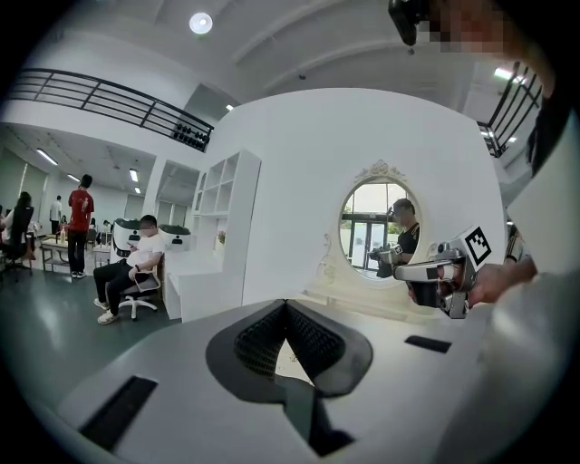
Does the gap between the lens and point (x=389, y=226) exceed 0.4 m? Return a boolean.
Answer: True
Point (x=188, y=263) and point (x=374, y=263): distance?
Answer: 1.58 m
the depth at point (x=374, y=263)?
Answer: 0.69 m
